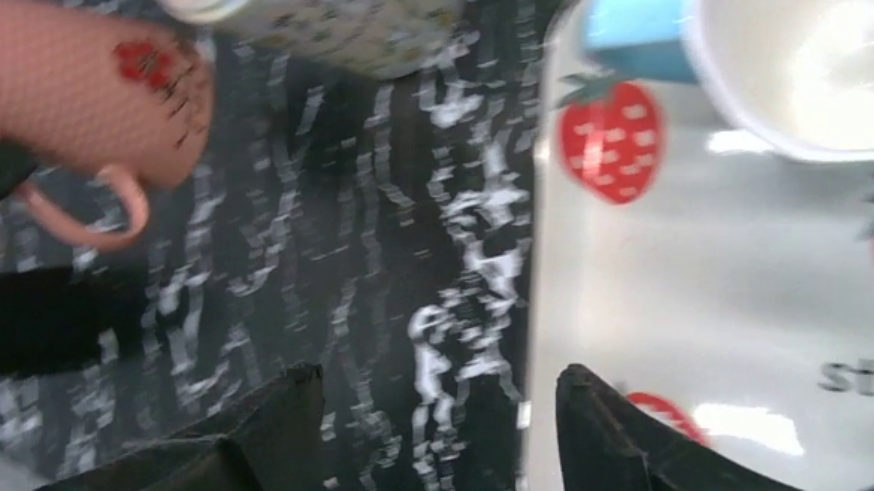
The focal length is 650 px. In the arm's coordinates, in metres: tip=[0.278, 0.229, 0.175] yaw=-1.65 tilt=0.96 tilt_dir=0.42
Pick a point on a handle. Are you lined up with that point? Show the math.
Handle: pixel (632, 32)
Where the gripper would land if lowered straight down: (649, 319)
Offset right in the image ~ 0.027 m, after correcting for the viewing angle (in raw pixels, the point is left of the landing spot)
Offset up in the image ~ 0.087 m
Image right, in the arm's axes = (cos(yaw), sin(yaw)) = (cos(-1.65), sin(-1.65)) = (-0.079, -0.997)
Image up, in the arm's axes = (-sin(yaw), cos(yaw)) = (0.997, -0.079)
Move = offset right * image right + offset up * image up = 0.027 * (-0.079, -0.997) + 0.087 * (0.997, -0.079) = (0.085, -0.034) m
New position = tip + move = (0.278, 0.229) + (0.085, -0.034) = (0.363, 0.195) m
Length of the move = sqrt(0.085**2 + (-0.034)**2) = 0.092 m
Lined up (within 0.02 m)? 0.092 >= 0.02, so no
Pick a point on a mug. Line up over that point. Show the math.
Mug: pixel (73, 82)
Where the gripper would land if lowered straight down: (649, 319)
Offset right in the image ~ -0.210 m
Offset up in the image ~ 0.103 m
Image right, in the arm's axes = (cos(yaw), sin(yaw)) = (cos(-1.65), sin(-1.65)) = (-0.079, -0.997)
Image up, in the arm's axes = (-sin(yaw), cos(yaw)) = (0.997, -0.079)
Move = offset right * image right + offset up * image up = -0.210 * (-0.079, -0.997) + 0.103 * (0.997, -0.079) = (0.119, 0.201) m
New position = tip + move = (0.278, 0.229) + (0.119, 0.201) = (0.397, 0.430) m
Length of the move = sqrt(0.119**2 + 0.201**2) = 0.234 m
Lined up before moving (within 0.02 m)? 0.234 >= 0.02, so no
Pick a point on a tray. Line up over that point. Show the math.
Tray: pixel (825, 341)
Where the gripper would land if lowered straight down: (649, 319)
Offset right in the image ~ 0.068 m
Offset up in the image ~ -0.006 m
Image right, in the arm's axes = (cos(yaw), sin(yaw)) = (cos(-1.65), sin(-1.65)) = (-0.079, -0.997)
Image up, in the arm's axes = (-sin(yaw), cos(yaw)) = (0.997, -0.079)
Move = offset right * image right + offset up * image up = 0.068 * (-0.079, -0.997) + (-0.006) * (0.997, -0.079) = (-0.011, -0.067) m
New position = tip + move = (0.278, 0.229) + (-0.011, -0.067) = (0.267, 0.162) m
Length of the move = sqrt((-0.011)**2 + (-0.067)**2) = 0.068 m
Lined up before moving (within 0.02 m)? 0.068 >= 0.02, so no
